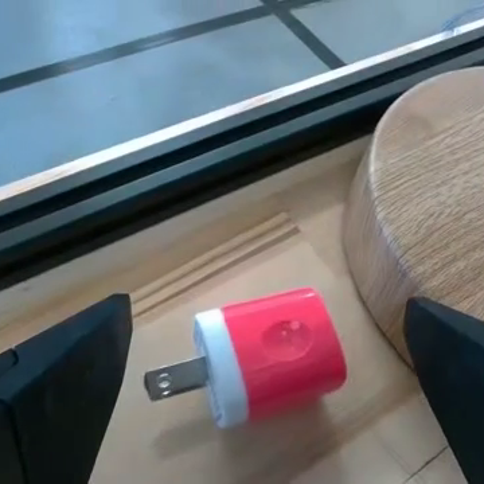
Q: Along the hand's up/down axis, how far is the red-and-white plug adapter at (268, 365) from the gripper's pointing line? I need it in inches.
A: 0.3 inches down.
